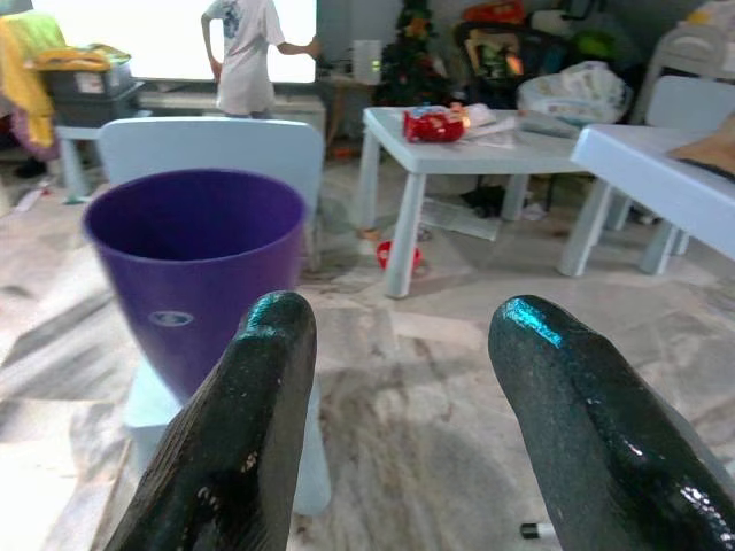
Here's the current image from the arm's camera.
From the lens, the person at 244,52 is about 1.598 m away.
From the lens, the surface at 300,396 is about 0.082 m away.
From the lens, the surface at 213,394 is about 0.064 m away.
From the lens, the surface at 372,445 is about 1.018 m away.
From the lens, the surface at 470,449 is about 1.031 m away.
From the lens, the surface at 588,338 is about 0.078 m away.
